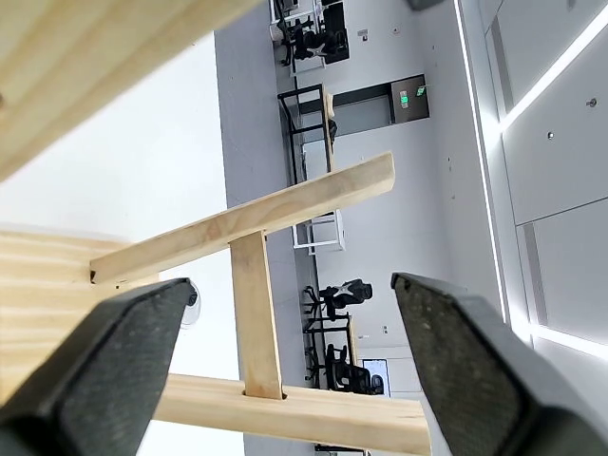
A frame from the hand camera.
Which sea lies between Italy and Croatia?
The Adriatic Sea lies between Italy and Croatia.

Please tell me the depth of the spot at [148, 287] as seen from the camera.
~8.1 cm

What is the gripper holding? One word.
Nothing

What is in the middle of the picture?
It is a set of light wooden bars joined together.

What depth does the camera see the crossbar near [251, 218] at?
~18.2 cm

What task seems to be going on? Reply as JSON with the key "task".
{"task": "assembling a wooden frame"}

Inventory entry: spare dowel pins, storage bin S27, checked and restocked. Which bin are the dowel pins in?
Bin S27

